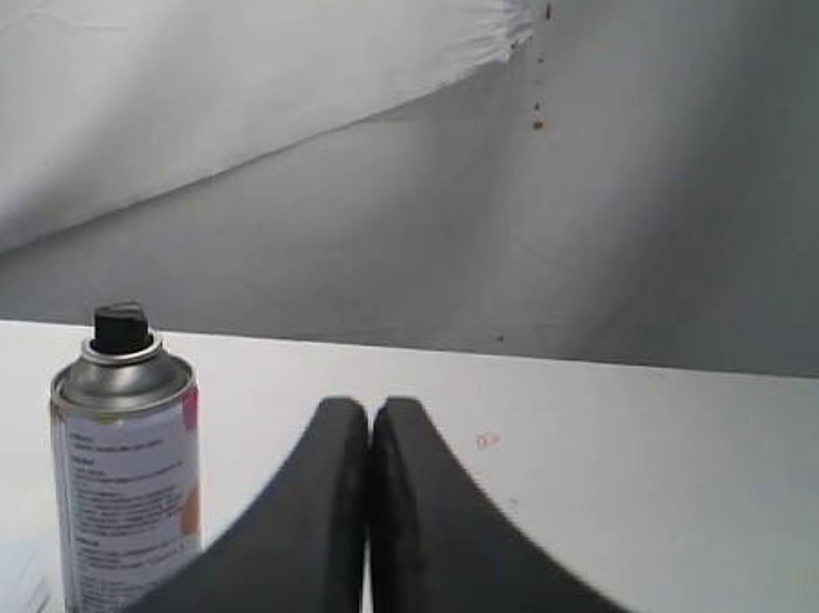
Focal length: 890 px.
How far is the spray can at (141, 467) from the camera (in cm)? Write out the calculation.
Physical size ≈ 5.9 cm
Edge pixels: (54, 472), (198, 464)
Apparent size = √((198 − 54)² + (472 − 464)²) = 144 px
Distance = focal length × physical size ÷ apparent size = 890 × 5.9 ÷ 144 = 36.5 cm
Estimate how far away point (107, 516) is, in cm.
36.5
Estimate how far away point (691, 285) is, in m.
0.988
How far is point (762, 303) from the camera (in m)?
0.993
